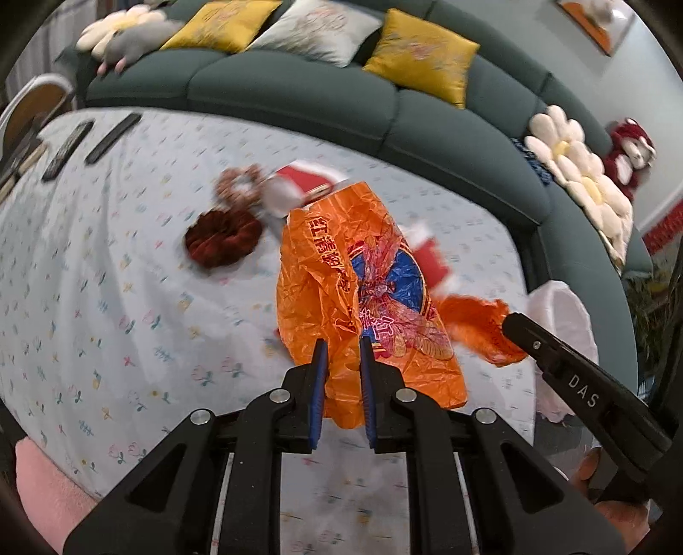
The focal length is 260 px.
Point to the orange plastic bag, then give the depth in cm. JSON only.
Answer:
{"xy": [362, 290], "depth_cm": 15.1}

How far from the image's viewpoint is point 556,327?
0.441m

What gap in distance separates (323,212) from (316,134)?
27.00 inches

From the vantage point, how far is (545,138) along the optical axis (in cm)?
89.6

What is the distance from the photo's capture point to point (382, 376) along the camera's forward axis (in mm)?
93

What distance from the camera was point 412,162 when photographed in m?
0.741

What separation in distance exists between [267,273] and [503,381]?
327 mm

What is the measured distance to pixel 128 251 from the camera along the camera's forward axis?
0.753 ft

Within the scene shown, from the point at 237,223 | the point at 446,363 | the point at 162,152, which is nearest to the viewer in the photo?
the point at 446,363

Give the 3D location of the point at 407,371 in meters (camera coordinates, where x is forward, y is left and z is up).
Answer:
(0.130, -0.034, -0.050)

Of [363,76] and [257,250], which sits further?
[363,76]

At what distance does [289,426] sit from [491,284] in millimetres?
379

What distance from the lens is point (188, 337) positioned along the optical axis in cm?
21.4

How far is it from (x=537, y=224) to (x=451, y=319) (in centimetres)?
91.9

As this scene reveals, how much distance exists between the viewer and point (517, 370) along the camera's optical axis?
0.977 feet

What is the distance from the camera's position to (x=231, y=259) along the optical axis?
25.5 cm

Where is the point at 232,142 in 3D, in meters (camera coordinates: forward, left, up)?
(0.353, 0.175, 0.214)

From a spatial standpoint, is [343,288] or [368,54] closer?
[343,288]

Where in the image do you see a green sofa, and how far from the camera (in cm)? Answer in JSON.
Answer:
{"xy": [299, 97], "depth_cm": 63.9}

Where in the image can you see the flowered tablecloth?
(107,273)
